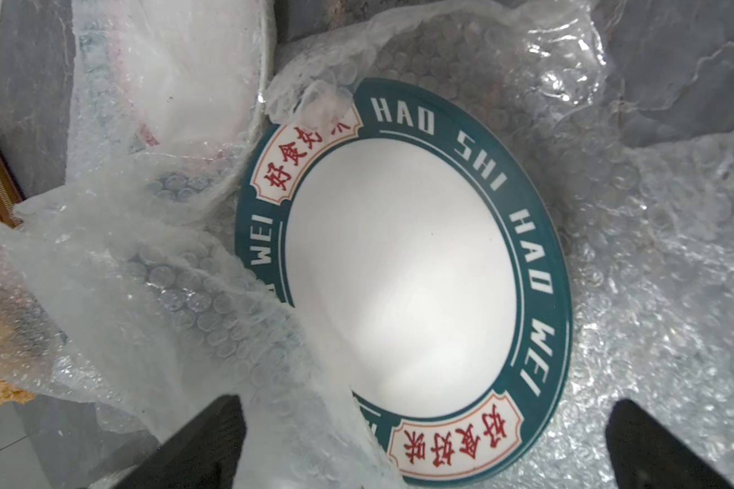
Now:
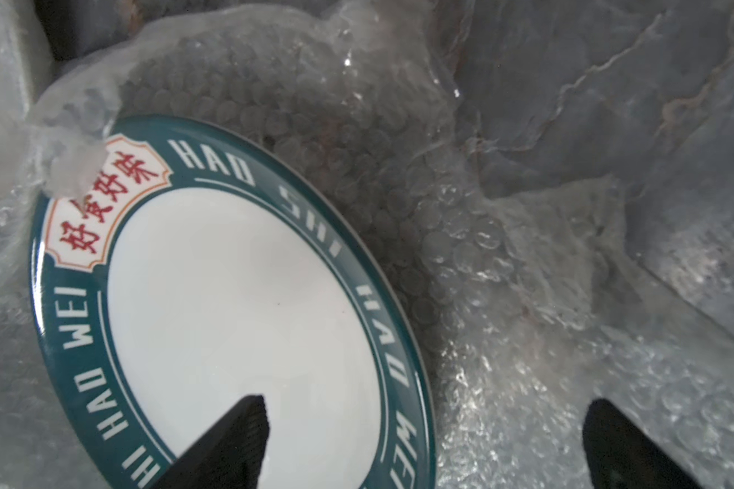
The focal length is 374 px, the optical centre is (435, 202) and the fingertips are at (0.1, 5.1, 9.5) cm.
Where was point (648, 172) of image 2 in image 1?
out of view
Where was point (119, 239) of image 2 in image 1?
[304, 180]
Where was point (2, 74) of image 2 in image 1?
[252, 50]
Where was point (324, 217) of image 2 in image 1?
[493, 157]
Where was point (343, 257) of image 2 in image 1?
[502, 190]
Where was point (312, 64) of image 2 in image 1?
[492, 41]
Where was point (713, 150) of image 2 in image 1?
out of view
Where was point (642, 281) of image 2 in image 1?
out of view
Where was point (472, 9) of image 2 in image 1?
out of view
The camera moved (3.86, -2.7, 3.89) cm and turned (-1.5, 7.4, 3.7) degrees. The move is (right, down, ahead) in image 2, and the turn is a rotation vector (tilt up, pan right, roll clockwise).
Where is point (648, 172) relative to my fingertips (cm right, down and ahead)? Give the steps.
In image 1: out of view, so can't triangulate
Depth by eye: about 10.4 cm
Right of the camera = (x - centre x) * depth / focal length = (648 - 435) * 10.4 / 374 = 5.9 cm
Down from the camera = (y - centre y) * depth / focal length = (172 - 202) * 10.4 / 374 = -0.8 cm
From the fingertips = (right, down, depth) - fingertips = (5.9, -0.8, 10.4) - (0.1, 5.1, 9.5) = (5.8, -5.9, 0.9) cm
Between the fingers? no
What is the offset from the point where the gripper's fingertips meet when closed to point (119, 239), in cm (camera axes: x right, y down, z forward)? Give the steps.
In image 1: (304, 180)
Lens distortion: small
Corrected for the turn = (304, 180) rotated by (1.5, -7.4, -3.7) degrees = (245, 179)
Disparity in x = 245 - 119 = 126 px
Pixels from centre = 245 - 435 = -190 px
Depth = (focal length * move right - pixels from centre * move ahead) / disparity = (374 * 3.86 - (-190) * 3.89) / 126 = (1443.64 - (-739.1)) / 126 = 2182.74 / 126 = 17.3 cm
Right of the camera = (x - centre x) * depth / focal length = (119 - 435) * 17.3 / 374 = -14.6 cm
Down from the camera = (y - centre y) * depth / focal length = (239 - 202) * 17.3 / 374 = 1.7 cm
From the fingertips = (right, down, depth) - fingertips = (-14.6, 1.7, 17.3) - (0.1, 5.1, 9.5) = (-14.7, -3.4, 7.8) cm
Between the fingers? no
